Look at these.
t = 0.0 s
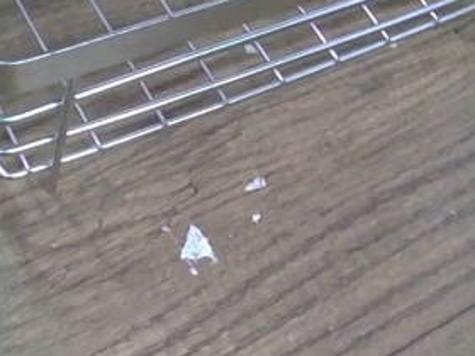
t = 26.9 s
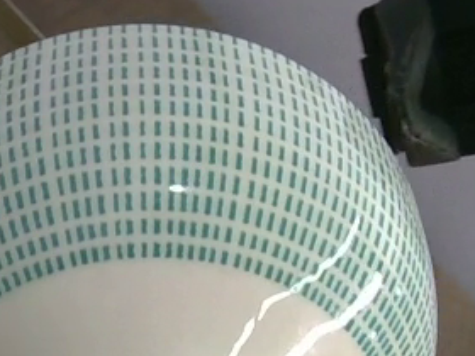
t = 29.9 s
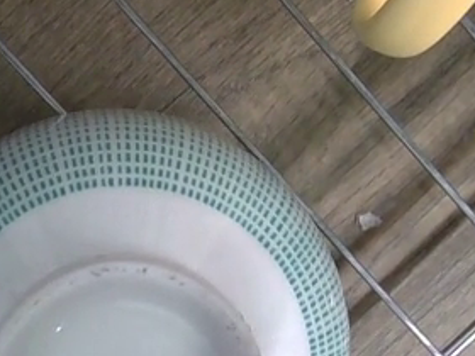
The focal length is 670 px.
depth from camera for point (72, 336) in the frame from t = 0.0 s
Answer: 9.8 inches
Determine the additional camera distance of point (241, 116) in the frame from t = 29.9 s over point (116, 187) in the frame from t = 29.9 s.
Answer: 2.9 inches
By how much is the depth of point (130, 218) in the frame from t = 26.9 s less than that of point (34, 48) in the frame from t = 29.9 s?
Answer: 3.9 inches
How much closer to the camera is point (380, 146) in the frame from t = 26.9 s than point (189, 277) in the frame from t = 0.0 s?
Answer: 6.2 inches
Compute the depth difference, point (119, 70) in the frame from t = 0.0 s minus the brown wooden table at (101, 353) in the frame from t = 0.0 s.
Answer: 2.6 inches
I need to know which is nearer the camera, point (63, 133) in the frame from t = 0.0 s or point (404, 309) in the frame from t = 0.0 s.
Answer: point (63, 133) in the frame from t = 0.0 s
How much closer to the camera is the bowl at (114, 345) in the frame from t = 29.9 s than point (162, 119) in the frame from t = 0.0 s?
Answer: 8.0 inches
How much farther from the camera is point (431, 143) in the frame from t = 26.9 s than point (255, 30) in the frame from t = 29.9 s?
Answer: 1.7 inches
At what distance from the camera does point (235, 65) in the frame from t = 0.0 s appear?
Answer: 13.1 inches
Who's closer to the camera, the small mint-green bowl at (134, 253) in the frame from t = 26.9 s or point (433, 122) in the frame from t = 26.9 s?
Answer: the small mint-green bowl at (134, 253) in the frame from t = 26.9 s
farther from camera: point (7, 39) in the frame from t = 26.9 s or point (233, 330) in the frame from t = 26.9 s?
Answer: point (7, 39) in the frame from t = 26.9 s
